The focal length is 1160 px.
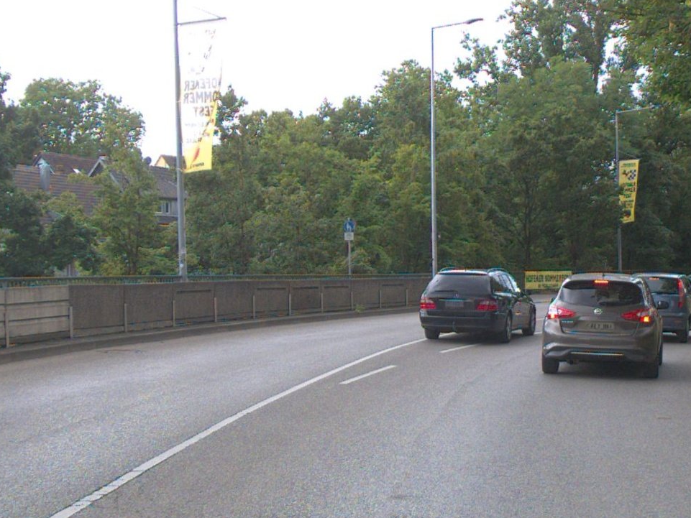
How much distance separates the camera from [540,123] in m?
67.5

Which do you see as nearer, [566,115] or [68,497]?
[68,497]

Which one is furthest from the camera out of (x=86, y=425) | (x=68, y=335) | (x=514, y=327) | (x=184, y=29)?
(x=184, y=29)

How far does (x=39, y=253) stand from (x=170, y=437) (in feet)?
71.5

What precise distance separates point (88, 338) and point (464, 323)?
7.25 meters

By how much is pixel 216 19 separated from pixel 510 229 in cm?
4097

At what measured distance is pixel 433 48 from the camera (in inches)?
1753

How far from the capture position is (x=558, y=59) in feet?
253

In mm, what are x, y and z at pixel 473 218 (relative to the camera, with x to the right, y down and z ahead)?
(6490, -1987, 58656)

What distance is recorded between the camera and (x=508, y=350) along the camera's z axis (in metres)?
22.4

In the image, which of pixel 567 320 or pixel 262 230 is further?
pixel 262 230

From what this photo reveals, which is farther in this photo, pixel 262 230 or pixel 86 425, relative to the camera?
pixel 262 230

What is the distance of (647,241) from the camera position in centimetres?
7459

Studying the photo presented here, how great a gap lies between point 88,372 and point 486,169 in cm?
5040

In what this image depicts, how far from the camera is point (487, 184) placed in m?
59.3

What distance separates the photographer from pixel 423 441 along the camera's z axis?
10.6 m

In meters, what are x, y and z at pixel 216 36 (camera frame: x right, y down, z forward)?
(-3.10, -5.12, 28.33)

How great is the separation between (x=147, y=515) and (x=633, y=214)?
211 feet

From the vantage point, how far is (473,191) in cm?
5814

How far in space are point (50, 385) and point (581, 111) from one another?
55.7 m

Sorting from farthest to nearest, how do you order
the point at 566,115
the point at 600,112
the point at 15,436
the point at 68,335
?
the point at 600,112
the point at 566,115
the point at 68,335
the point at 15,436

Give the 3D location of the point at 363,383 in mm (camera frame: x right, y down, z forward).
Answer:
(243, 1602, 15645)

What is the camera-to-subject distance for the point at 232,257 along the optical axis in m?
46.1
